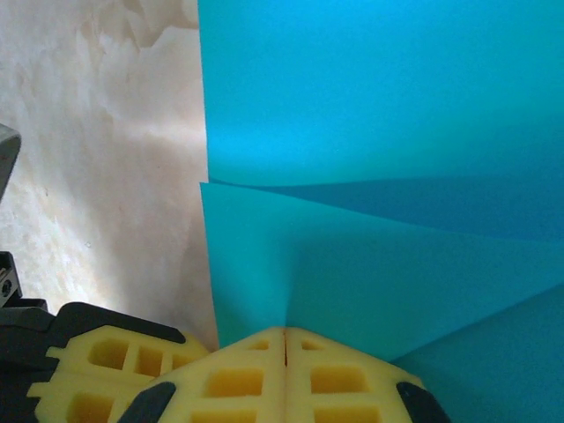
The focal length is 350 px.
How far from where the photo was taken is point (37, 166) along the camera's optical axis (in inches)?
8.37

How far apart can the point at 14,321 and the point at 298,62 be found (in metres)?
0.10

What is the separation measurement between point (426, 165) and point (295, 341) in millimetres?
48

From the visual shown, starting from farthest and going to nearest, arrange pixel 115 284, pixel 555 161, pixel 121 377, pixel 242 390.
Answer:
pixel 115 284 > pixel 121 377 > pixel 242 390 > pixel 555 161

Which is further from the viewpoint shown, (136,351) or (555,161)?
(136,351)

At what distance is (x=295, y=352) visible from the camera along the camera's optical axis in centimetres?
7.5

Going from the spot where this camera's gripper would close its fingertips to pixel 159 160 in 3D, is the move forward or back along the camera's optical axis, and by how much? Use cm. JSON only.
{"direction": "forward", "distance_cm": 3.0}

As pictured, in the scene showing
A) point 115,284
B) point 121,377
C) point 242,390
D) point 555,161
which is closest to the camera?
point 555,161

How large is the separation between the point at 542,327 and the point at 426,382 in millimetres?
25

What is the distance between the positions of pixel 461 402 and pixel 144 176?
12.1 centimetres

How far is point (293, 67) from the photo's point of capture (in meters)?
0.08

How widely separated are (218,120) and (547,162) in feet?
0.26

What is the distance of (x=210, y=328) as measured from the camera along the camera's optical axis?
0.12m

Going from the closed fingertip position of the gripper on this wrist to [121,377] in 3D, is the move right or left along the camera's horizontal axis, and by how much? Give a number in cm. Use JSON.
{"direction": "left", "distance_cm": 4.5}

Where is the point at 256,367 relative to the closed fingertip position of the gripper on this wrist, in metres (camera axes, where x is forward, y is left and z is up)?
(-0.023, 0.006, 0.004)

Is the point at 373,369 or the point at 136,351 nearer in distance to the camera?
the point at 373,369

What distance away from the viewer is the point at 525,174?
0.178 ft

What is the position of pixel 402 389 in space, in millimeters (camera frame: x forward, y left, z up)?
(62, -22, -31)

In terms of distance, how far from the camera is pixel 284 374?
67 millimetres

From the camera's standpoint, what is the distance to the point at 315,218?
0.08 metres

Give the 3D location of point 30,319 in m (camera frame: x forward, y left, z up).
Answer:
(0.098, 0.072, -0.030)

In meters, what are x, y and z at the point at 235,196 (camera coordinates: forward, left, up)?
(0.098, 0.013, 0.005)

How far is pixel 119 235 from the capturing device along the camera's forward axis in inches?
6.12

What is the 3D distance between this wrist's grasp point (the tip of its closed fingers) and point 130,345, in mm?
49

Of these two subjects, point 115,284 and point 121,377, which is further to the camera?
point 115,284

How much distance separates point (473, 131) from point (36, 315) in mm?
120

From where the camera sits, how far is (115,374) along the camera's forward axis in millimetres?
95
